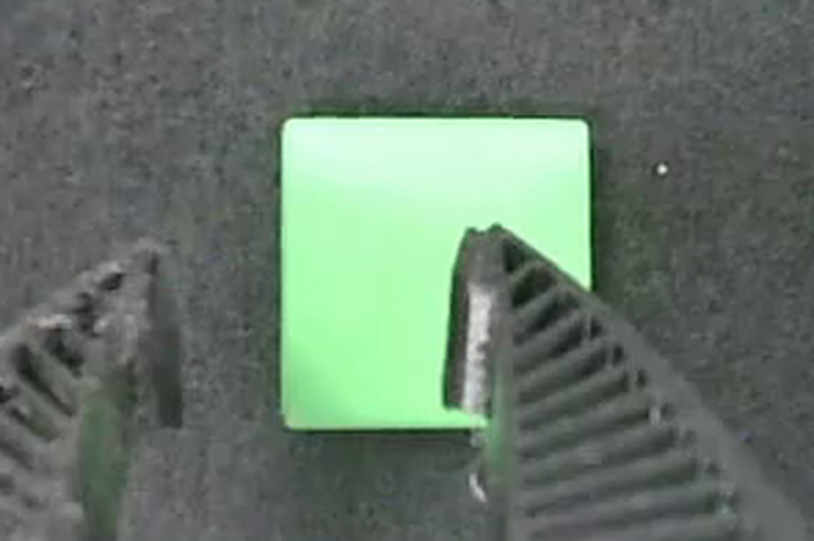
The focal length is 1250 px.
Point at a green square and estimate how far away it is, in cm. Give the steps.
Position in the image: (415, 263)
Edges: (435, 117), (435, 429)
Size in pixels = 429 - 117 = 312 px
True size ≈ 3.6 cm
Distance = focal length * true size / size in pixels = 1250 * 3.6 / 312 = 14.4 cm
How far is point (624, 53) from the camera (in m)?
0.154
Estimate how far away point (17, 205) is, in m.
0.151
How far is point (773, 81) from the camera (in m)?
0.153
